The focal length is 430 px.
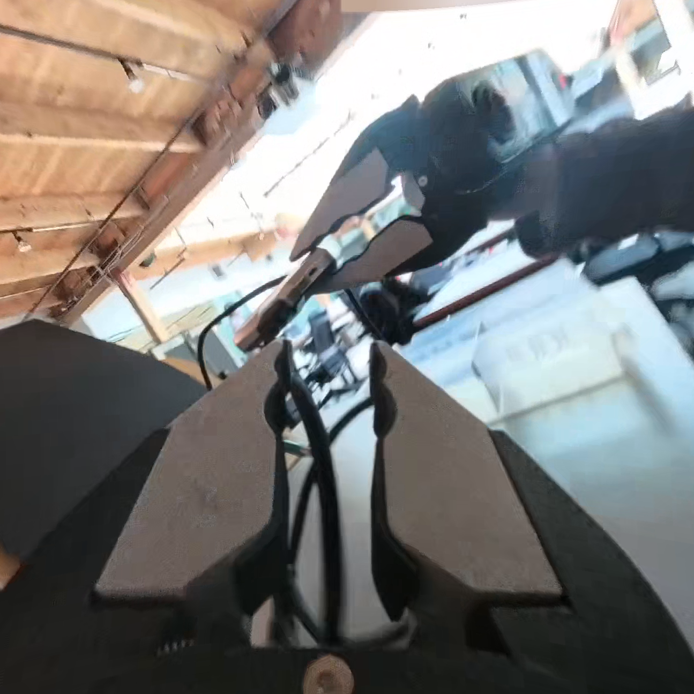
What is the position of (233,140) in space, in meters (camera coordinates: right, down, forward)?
(-1.237, -2.186, 4.822)

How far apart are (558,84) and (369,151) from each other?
0.105 meters

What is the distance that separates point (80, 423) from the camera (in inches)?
17.77

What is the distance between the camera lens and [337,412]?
2.072 meters

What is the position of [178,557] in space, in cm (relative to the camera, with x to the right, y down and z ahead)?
(-2.7, 3.3, 6.4)

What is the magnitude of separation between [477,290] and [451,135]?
175.1cm

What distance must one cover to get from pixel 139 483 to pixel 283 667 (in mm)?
45

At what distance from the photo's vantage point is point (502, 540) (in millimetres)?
69

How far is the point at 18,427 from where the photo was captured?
42.3 cm

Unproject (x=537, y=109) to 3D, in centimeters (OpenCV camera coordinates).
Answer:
(8.3, -10.3, 20.4)

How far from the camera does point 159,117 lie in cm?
450.1

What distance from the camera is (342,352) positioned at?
14.900 feet

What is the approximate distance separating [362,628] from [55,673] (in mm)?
307

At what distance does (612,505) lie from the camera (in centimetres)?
29.5

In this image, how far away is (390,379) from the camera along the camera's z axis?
0.111 m

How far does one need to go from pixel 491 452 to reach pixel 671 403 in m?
0.375

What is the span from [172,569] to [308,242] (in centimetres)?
27.4

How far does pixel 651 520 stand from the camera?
26.8 centimetres
